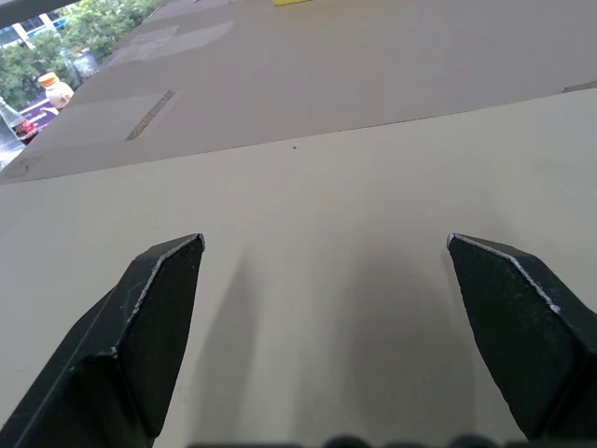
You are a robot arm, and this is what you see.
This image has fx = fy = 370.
**Question:** Estimate how far from the lens the spot at pixel x=249, y=288 is.
**Answer:** 12.5 centimetres.

**Question:** Is the spot at pixel x=349, y=362 more distant from the camera than 13 centimetres?
**Answer:** No.

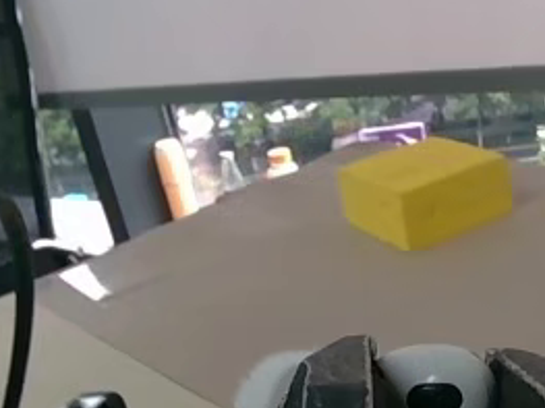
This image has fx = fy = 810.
**Question:** Estimate how far from the lens the spot at pixel x=394, y=172 is.
**Answer:** 61.5 centimetres.

**Question:** Is the spot at pixel x=92, y=319 more distant from the camera than 30 centimetres?
**Answer:** Yes.

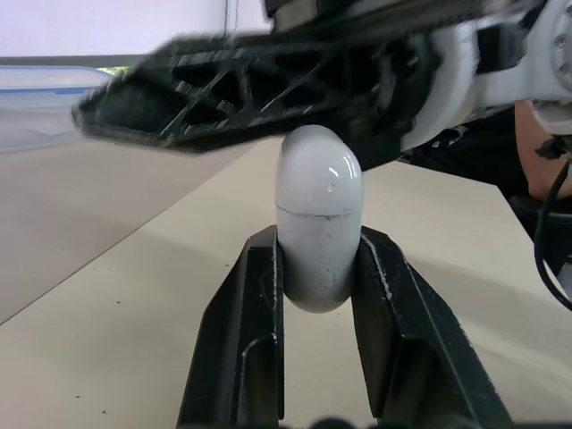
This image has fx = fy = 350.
**Question:** Estimate how far from the lens the spot at pixel x=424, y=19 is.
**Answer:** 8.5 centimetres.

**Question:** Is the spot at pixel x=304, y=170 more distant from the camera than 4 centimetres?
**Answer:** Yes.

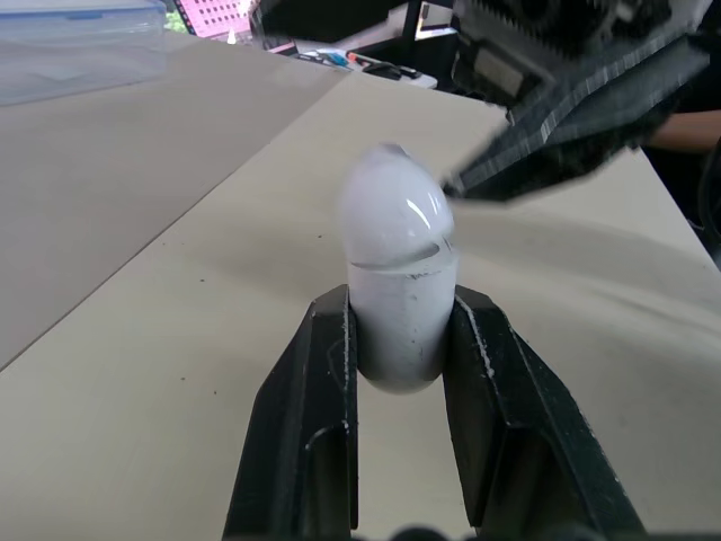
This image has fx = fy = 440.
**Question:** Estimate how far from the lens the spot at pixel x=117, y=302 is.
**Answer:** 21.9 centimetres.

**Question:** Is the spot at pixel x=49, y=80 more distant from the camera than 20 centimetres?
**Answer:** Yes.

